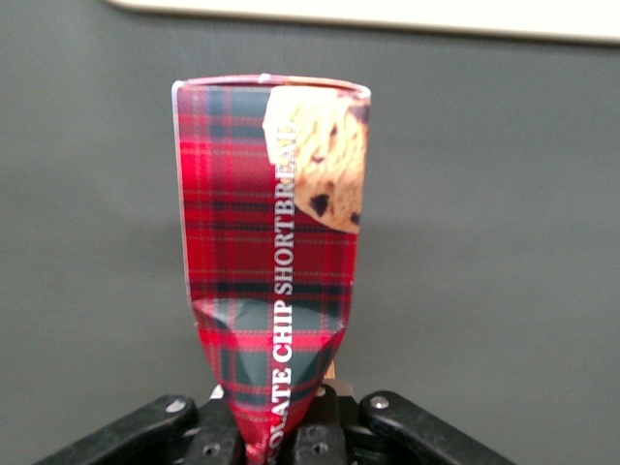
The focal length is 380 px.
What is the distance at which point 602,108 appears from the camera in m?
0.22

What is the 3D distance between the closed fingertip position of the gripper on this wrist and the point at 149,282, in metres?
0.10

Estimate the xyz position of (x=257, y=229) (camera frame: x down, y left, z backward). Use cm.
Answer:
(-0.2, 1.3, -9.1)

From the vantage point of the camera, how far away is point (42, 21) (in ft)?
0.60

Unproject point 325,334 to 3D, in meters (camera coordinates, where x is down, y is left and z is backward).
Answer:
(0.025, -0.003, -0.096)

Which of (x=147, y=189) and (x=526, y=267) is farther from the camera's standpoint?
(x=526, y=267)

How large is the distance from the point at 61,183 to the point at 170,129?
0.07 metres

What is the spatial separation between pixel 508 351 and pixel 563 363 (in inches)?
1.72

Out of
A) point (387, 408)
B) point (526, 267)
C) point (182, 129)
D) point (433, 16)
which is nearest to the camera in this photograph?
point (182, 129)

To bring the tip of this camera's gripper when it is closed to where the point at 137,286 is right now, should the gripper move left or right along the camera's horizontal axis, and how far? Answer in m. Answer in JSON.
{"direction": "left", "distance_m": 0.089}

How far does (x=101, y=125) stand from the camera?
19.5 cm

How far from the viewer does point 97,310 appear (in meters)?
0.22

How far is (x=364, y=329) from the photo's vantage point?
0.770ft

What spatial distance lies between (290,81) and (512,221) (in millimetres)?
195

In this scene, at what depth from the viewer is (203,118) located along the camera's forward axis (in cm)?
8.4

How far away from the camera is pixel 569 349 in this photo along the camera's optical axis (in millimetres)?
253

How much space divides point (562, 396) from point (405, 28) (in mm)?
263

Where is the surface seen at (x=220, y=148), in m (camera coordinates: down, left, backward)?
(-0.020, 0.021, -0.086)

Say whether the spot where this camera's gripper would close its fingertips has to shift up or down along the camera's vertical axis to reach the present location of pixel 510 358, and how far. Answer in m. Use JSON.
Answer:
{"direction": "down", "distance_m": 0.029}

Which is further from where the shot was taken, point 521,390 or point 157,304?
point 521,390

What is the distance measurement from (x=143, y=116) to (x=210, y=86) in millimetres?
135

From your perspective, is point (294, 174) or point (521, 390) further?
point (521, 390)

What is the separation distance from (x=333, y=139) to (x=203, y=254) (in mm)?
42

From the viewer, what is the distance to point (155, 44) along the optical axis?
0.19 meters

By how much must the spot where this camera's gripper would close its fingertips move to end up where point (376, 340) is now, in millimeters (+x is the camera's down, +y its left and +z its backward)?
(13, -52, -73)

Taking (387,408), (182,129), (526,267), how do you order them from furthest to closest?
(526,267) → (387,408) → (182,129)

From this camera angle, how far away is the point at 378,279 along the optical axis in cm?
22.8
